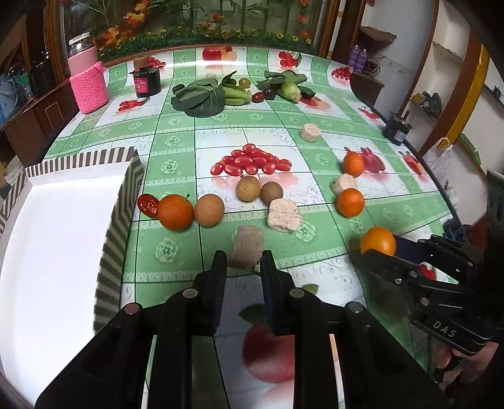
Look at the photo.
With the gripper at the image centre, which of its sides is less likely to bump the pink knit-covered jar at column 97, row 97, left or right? Right
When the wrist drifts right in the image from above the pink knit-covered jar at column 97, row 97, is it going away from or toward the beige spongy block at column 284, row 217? Toward
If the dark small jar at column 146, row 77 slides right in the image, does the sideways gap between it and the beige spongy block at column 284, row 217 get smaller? Yes
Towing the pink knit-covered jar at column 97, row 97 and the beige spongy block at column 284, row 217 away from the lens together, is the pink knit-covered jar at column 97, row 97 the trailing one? No
